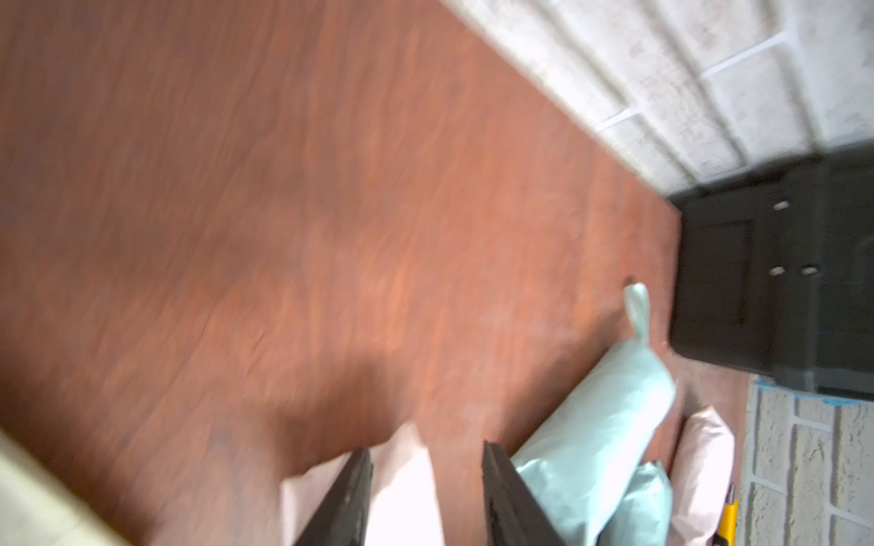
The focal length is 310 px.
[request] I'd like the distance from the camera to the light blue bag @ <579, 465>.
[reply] about 20.2 centimeters
